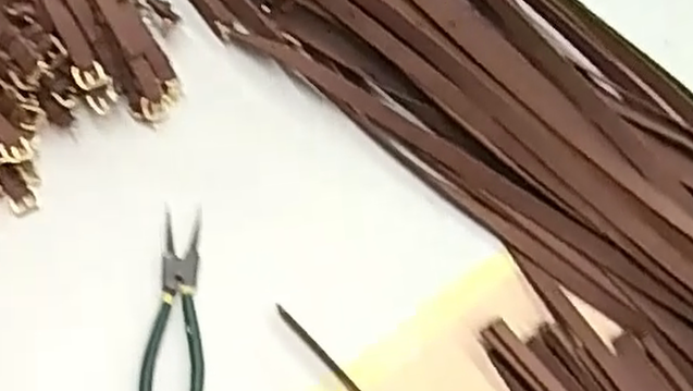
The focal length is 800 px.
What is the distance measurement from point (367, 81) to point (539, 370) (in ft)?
0.891

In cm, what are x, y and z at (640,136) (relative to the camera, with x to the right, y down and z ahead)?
(23.1, -4.6, 64.0)

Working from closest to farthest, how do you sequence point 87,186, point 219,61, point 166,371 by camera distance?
point 166,371 → point 87,186 → point 219,61

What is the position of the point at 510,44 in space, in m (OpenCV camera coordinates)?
(0.138, -0.127, 0.682)

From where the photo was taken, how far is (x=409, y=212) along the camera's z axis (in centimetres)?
64.4

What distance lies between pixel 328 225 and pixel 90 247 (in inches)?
7.34

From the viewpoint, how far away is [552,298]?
2.028 feet

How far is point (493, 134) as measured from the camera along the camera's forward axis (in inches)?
26.03

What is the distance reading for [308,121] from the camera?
663 mm

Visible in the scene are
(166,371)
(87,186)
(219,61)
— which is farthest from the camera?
(219,61)

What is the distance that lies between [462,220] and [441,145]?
0.214 ft

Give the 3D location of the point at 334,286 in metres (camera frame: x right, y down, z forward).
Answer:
(-0.009, 0.070, 0.611)

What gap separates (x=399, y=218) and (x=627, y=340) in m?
0.193

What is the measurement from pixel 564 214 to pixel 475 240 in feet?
0.238

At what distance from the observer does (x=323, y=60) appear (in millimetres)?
685

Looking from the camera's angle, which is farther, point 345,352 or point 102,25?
point 102,25

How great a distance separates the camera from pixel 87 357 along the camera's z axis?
58.0cm

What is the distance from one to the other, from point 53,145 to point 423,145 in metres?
0.304

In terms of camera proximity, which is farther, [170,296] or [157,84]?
[157,84]

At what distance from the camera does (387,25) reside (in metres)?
0.683

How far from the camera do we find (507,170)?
0.653 m

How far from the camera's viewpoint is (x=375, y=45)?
684 millimetres

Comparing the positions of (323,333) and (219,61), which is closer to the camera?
(323,333)
